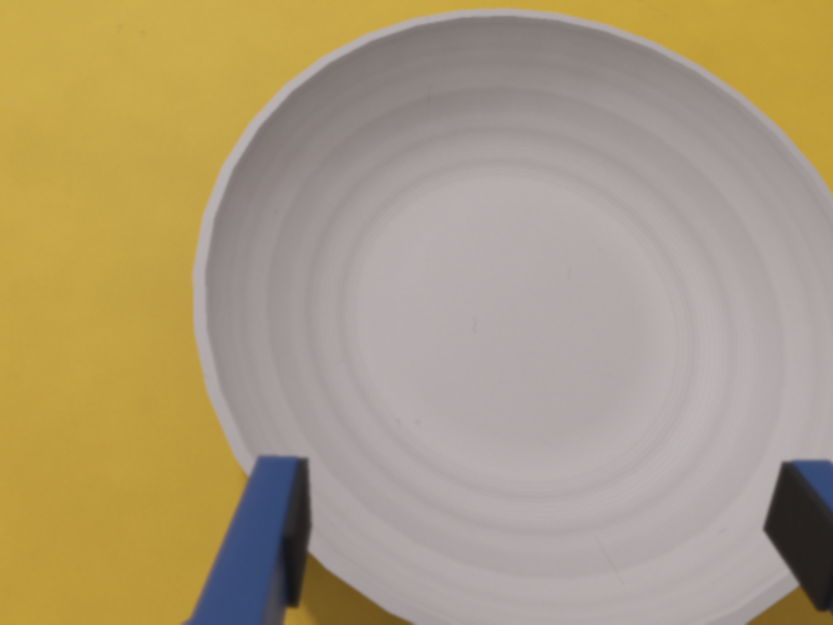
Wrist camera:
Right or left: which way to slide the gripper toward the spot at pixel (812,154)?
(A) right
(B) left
A

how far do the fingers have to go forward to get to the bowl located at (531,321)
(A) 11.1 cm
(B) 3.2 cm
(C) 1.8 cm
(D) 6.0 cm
A

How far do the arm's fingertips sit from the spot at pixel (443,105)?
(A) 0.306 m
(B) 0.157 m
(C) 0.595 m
B

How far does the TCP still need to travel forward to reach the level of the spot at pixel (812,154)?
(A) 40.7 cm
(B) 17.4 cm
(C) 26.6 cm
B

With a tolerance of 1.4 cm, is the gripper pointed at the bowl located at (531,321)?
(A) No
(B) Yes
A

